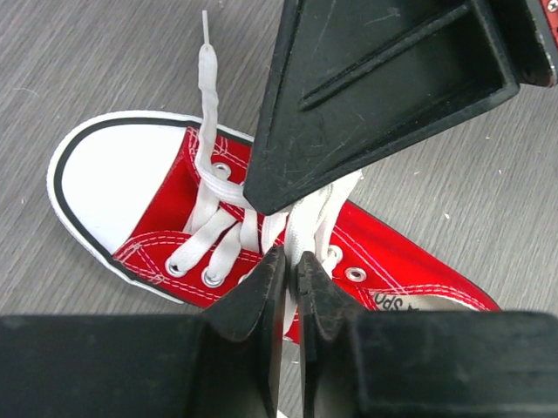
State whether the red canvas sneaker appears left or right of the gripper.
left
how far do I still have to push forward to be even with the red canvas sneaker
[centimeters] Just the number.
3.7
